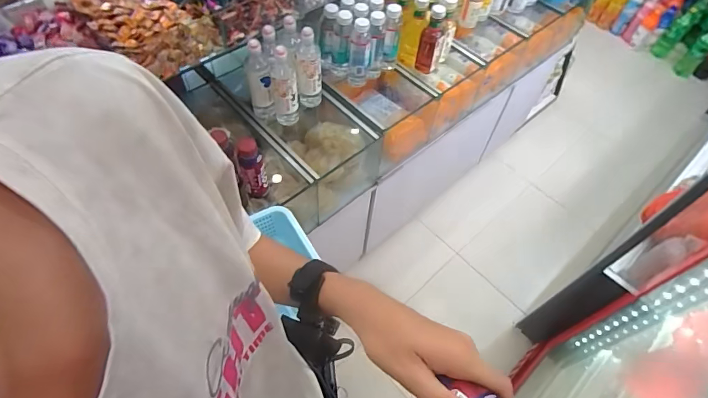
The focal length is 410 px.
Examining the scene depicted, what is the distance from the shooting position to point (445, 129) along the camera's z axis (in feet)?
4.71

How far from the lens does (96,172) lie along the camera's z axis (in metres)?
0.22

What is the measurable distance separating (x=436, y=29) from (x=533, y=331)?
43.95 inches

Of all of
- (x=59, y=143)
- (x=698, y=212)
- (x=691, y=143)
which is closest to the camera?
(x=59, y=143)

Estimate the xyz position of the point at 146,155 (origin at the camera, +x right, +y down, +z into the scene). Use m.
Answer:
(-0.125, -0.026, 0.247)

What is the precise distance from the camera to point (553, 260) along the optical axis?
5.918ft

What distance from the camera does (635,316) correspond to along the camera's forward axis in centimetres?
103.9

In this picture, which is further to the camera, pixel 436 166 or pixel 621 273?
pixel 436 166

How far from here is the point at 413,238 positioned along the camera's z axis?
1.80m

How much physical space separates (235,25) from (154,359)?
952 millimetres

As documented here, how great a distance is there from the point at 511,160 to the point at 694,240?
1.04 meters

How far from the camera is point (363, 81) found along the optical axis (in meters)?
1.25

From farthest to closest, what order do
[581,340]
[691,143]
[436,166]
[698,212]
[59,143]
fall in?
1. [691,143]
2. [436,166]
3. [581,340]
4. [698,212]
5. [59,143]

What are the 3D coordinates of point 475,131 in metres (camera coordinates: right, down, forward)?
(0.560, -0.310, 1.890)

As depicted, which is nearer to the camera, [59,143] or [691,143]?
[59,143]

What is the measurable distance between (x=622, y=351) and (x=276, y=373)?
3.740ft

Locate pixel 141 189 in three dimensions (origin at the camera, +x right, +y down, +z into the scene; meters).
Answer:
(-0.126, -0.006, 0.243)

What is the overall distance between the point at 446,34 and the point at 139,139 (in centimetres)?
116.7

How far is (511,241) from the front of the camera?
1847 mm

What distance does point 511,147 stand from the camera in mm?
2109

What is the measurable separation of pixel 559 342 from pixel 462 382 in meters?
1.18

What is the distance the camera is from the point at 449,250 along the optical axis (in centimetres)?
180.2

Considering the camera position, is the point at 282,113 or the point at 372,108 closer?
the point at 282,113
